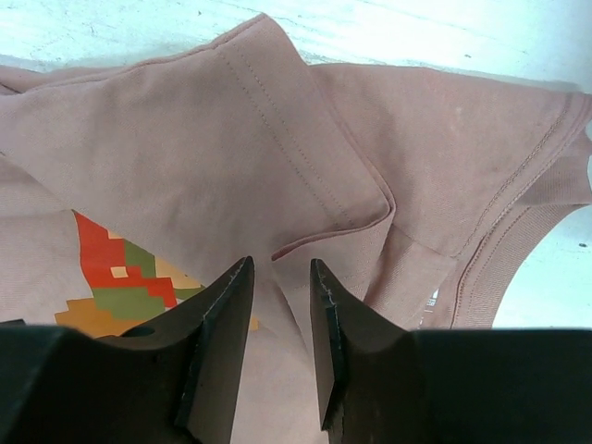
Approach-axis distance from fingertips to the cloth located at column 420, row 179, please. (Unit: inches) Approximately 1.3 inches.
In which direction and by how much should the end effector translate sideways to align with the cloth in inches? It's 2.3 inches right.
